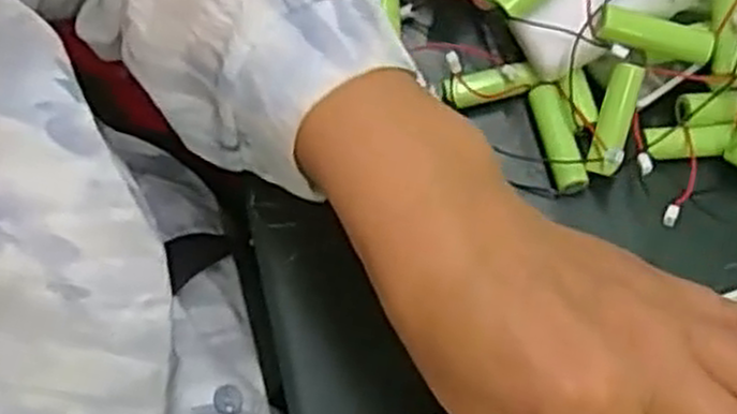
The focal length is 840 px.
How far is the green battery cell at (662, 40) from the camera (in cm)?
35.9
